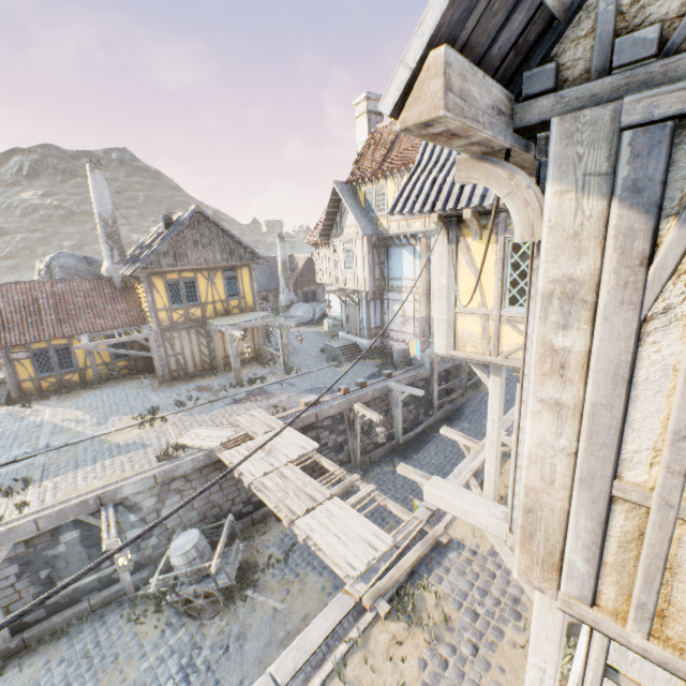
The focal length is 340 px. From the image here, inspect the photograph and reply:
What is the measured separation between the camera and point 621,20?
158 cm

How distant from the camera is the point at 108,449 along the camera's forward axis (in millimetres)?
12359

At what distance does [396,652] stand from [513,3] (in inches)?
305

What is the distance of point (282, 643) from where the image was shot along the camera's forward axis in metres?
8.86

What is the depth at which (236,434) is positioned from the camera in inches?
488

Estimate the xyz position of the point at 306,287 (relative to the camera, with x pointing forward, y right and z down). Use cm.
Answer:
(3481, -375, -560)

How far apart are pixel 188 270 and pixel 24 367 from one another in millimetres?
9401

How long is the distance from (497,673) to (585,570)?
4.89 meters

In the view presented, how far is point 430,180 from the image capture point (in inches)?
273

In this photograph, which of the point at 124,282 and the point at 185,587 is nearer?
the point at 185,587

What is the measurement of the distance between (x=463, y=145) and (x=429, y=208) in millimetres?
5036

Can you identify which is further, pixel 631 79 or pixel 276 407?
pixel 276 407

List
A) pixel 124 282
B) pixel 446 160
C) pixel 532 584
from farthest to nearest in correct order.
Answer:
pixel 124 282 → pixel 446 160 → pixel 532 584

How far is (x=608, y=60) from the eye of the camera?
164 centimetres

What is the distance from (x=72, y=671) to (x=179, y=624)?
245 centimetres

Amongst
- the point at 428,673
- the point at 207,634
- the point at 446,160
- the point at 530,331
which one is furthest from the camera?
the point at 207,634

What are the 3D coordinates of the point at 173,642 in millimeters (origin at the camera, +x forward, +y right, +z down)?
(9039, -4477, 7895)

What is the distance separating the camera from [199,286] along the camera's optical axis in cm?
1875

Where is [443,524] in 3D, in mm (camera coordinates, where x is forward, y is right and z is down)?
(8000, 2338, 4238)

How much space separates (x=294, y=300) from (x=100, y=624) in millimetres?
26631

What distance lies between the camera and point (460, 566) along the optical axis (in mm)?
7039

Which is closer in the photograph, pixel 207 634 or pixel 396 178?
pixel 207 634

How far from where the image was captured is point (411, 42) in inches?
54.7
